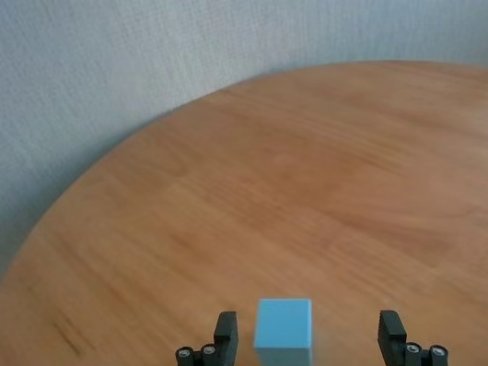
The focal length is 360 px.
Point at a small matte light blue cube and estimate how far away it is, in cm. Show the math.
Location: (283, 343)
Endpoints: (255, 334), (311, 334)
Span in pixels = 311 − 255 = 56 px
Real span ≈ 3.1 cm
Depth = focal length × real span / span in pixels = 360 × 3.1 / 56 = 19.9 cm
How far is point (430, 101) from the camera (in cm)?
39.3
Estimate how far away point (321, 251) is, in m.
0.271
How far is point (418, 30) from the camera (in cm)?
62.2
